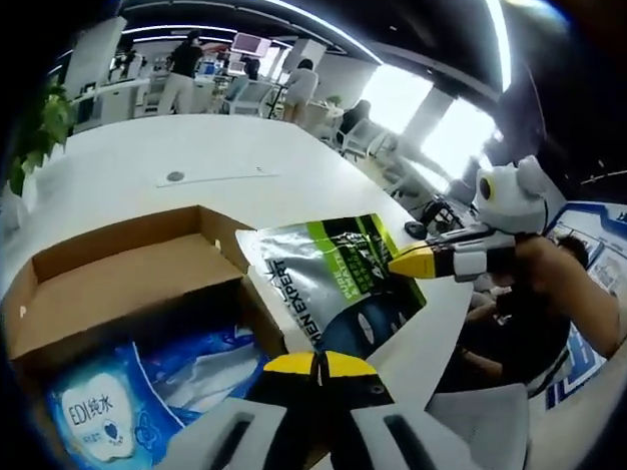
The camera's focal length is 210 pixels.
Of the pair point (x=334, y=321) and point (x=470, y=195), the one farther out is point (x=470, y=195).
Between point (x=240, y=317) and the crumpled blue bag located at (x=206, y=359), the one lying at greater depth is point (x=240, y=317).
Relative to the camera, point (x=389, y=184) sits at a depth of 235.0 cm.
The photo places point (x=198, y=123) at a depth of 63.0 cm.
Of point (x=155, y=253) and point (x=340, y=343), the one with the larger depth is point (x=155, y=253).
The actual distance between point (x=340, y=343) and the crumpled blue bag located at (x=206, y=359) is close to 10.8 cm.
